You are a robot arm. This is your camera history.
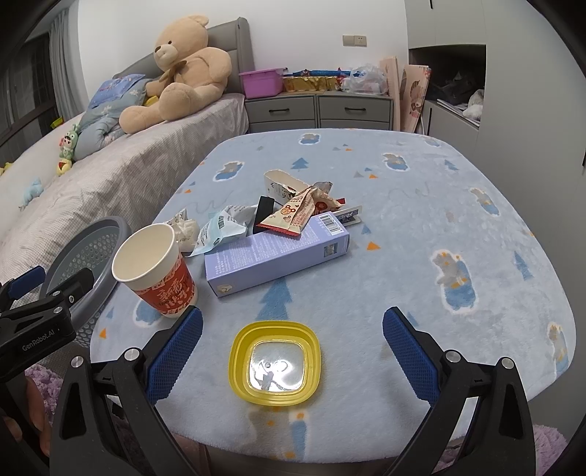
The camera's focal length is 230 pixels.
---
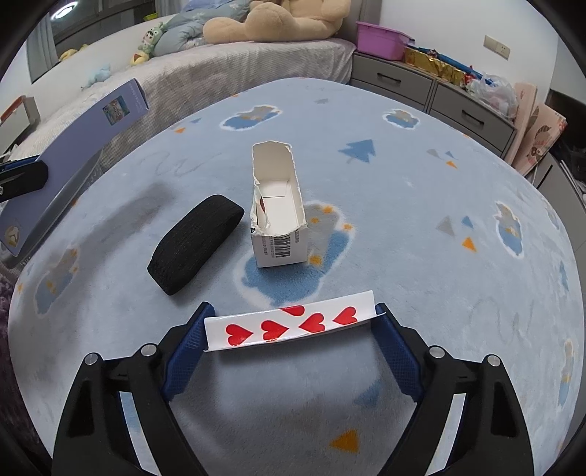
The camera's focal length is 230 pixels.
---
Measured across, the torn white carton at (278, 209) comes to 1 inch.
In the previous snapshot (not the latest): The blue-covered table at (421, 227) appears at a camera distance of 10 inches.
